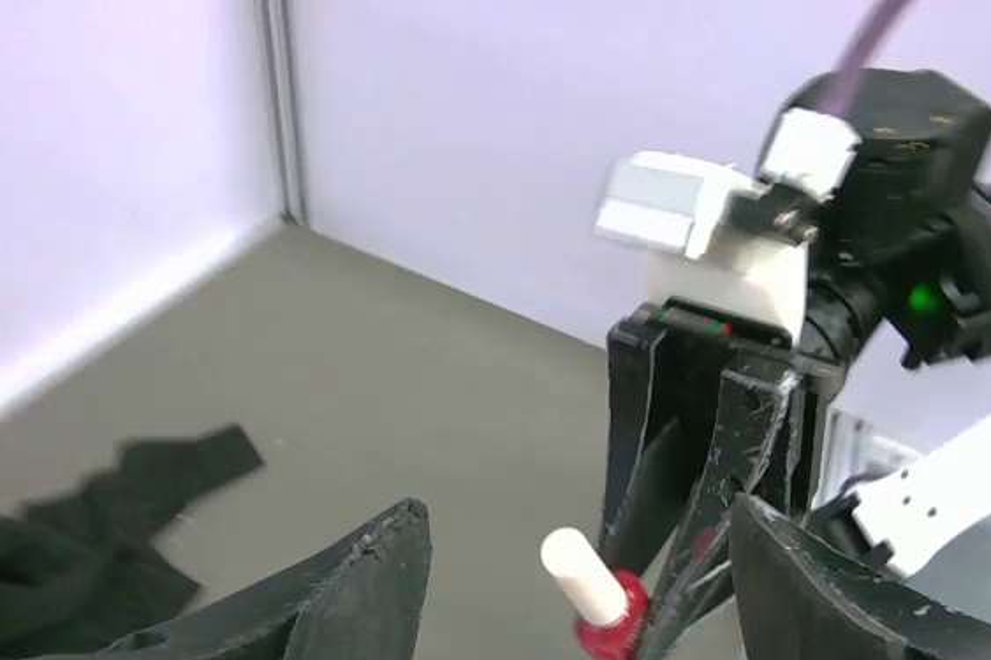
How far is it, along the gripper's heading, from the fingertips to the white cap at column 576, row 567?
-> 0.019 meters
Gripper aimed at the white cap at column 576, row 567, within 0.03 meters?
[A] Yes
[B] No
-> B
